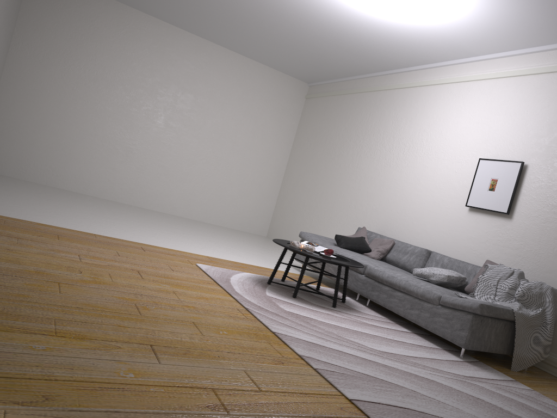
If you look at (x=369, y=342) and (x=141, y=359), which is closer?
(x=141, y=359)

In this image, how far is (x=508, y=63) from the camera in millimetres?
5587

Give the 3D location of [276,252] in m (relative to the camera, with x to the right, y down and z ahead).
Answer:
(-0.33, 0.68, 7.63)

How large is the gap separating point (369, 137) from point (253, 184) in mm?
2854

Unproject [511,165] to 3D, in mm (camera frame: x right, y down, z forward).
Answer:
(2282, -469, 5158)

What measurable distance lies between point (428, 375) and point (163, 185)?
6.61 metres

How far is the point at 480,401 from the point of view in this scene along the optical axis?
2.93 metres

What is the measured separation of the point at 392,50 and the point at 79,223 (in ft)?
14.9

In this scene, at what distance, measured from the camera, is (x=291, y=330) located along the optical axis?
3312 millimetres

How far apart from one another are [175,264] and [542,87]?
420 centimetres

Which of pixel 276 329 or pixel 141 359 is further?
pixel 276 329

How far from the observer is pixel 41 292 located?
2.67 m

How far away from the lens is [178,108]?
28.3ft

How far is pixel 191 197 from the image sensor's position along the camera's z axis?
899 centimetres

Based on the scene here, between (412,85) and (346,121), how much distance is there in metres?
1.59

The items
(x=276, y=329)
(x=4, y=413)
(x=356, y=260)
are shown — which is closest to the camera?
(x=4, y=413)

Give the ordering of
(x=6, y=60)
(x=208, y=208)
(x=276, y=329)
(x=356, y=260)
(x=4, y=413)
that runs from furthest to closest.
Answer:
(x=208, y=208) → (x=6, y=60) → (x=356, y=260) → (x=276, y=329) → (x=4, y=413)

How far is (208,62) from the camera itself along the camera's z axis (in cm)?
875

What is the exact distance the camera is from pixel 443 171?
6069mm

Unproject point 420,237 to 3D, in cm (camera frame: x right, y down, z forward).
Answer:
(157, 36, 614)

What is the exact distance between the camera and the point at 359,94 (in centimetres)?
812

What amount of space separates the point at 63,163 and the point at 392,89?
17.8 feet

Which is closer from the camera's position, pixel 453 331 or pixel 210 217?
pixel 453 331
